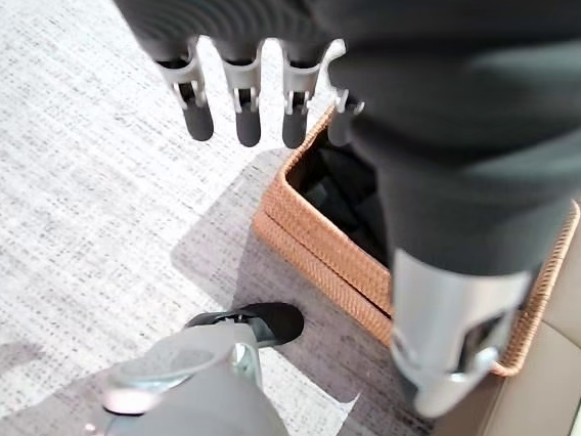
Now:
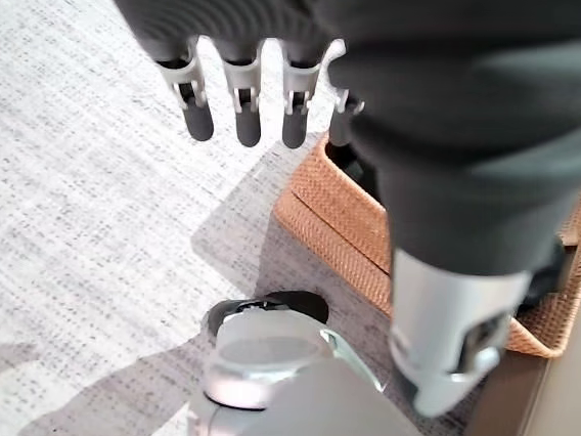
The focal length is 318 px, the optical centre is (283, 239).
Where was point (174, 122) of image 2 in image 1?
[155, 138]
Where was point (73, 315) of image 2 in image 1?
[56, 329]
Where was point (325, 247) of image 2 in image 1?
[300, 261]
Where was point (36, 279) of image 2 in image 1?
[21, 295]
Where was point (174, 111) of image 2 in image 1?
[155, 127]
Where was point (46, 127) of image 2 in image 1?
[31, 147]
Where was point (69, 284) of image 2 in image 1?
[52, 298]
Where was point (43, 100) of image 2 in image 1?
[28, 120]
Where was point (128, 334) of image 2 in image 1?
[108, 346]
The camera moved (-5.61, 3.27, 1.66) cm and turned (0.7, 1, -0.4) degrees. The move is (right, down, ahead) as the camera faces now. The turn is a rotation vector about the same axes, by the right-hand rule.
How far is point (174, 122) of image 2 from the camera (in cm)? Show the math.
Match in image 1: (155, 138)
Lens distortion: small
With the camera's turn undone = (155, 138) rotated by (-0.7, -1, 0.4) degrees = (150, 141)
Shift in x = 150 - 174 = -24 px
Pixels from centre = 150 - 283 = -133 px
Depth = (focal length * move right - pixels from centre * move ahead) / shift = (318 * (-5.61) - (-133) * 1.66) / (-24) = (-1783.98 - (-220.78)) / (-24) = -1563.2 / (-24) = 65.1 cm
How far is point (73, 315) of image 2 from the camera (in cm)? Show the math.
Match in image 1: (56, 329)
Lens distortion: small
With the camera's turn undone = (56, 329) rotated by (-0.7, -1, 0.4) degrees = (46, 333)
Shift in x = 46 - 73 = -27 px
Pixels from centre = 46 - 283 = -237 px
Depth = (focal length * move right - pixels from centre * move ahead) / shift = (318 * (-5.61) - (-237) * 1.66) / (-27) = (-1783.98 - (-393.42)) / (-27) = -1390.56 / (-27) = 51.5 cm
